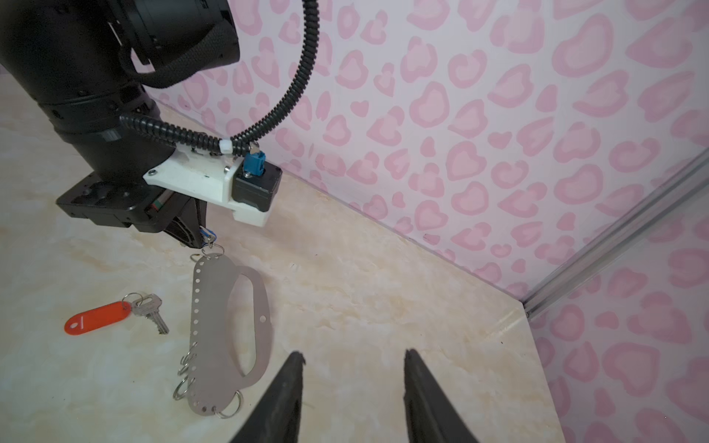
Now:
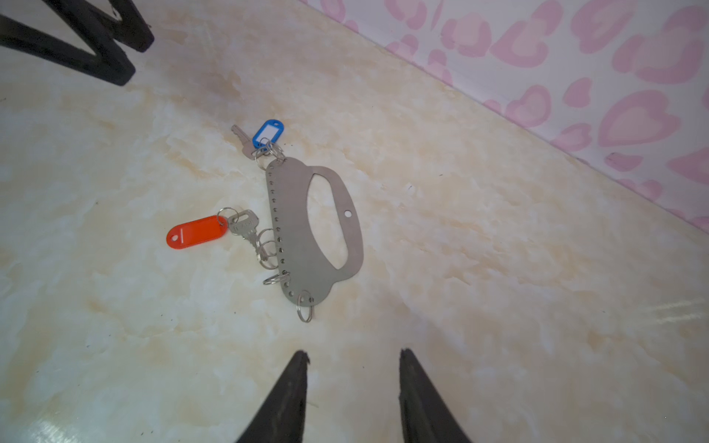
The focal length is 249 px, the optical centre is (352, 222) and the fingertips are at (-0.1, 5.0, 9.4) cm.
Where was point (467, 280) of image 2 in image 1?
[332, 326]
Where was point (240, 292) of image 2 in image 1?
[140, 364]
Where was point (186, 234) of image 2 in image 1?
[86, 321]
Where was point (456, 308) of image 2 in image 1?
[324, 347]
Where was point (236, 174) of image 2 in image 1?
[141, 266]
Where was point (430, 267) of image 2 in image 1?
[306, 321]
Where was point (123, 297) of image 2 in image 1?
[9, 387]
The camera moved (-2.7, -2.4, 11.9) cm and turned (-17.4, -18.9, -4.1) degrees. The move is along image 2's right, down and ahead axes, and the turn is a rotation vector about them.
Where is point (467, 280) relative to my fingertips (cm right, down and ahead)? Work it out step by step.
Same point in image 1: (332, 326)
Lens distortion: small
Corrected for the turn = (332, 326) rotated by (17.4, 18.9, 4.1) degrees = (410, 247)
Disparity in x = 410 − 467 = -57 px
Pixels from centre = 410 − 352 = 58 px
Depth = (focal length × move right − pixels from centre × move ahead) / disparity = (249 × (-2.7) − 58 × 11.9) / (-57) = (-672.3 − 690.2) / (-57) = -1362.5 / (-57) = 23.9 cm
Right of the camera ≈ 11.0 cm
Down from the camera ≈ 5.2 cm
From the fingertips = (right, down, depth) − fingertips = (11.0, 5.2, 23.9) − (-0.1, 5.0, 9.4) = (11.1, 0.2, 14.5) cm
Would closing now pinch that exact spot? no
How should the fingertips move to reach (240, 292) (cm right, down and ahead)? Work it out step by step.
Same point in image 1: (140, 364)
Lens distortion: small, but non-square pixels can throw off triangulation
Estimated depth ≈ 20.6 cm
Right of the camera ≈ -9.3 cm
Down from the camera ≈ 5.4 cm
From the fingertips = (right, down, depth) − fingertips = (-9.3, 5.4, 20.6) − (-0.1, 5.0, 9.4) = (-9.2, 0.4, 11.2) cm
Would closing now pinch that exact spot? no
